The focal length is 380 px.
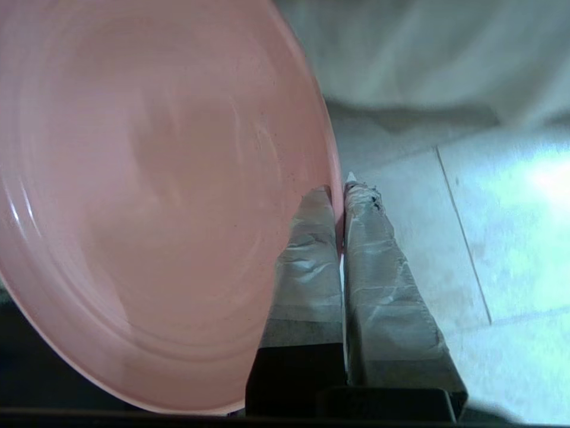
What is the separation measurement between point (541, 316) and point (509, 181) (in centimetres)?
23.4

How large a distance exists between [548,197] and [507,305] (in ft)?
0.629

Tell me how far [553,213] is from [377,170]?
0.286m

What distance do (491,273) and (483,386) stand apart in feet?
0.697

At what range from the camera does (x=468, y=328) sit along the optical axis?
0.653 m

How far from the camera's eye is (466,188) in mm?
612

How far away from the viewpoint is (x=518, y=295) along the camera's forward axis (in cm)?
61.3

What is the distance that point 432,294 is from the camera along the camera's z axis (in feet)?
2.184

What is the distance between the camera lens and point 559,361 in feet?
1.990

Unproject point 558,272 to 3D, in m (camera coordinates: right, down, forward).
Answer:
(0.442, 0.095, 0.585)

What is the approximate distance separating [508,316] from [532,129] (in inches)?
12.30

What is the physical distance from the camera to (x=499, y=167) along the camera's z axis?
1.930 ft

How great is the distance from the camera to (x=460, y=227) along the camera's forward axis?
628 mm

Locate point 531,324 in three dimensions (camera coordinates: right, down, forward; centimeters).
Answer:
(41.6, 18.6, 61.3)

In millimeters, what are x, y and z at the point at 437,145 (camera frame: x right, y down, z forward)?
(254, -114, 618)

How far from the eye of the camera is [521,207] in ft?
1.927

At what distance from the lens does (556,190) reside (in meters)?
0.566

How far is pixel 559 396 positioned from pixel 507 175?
391 millimetres
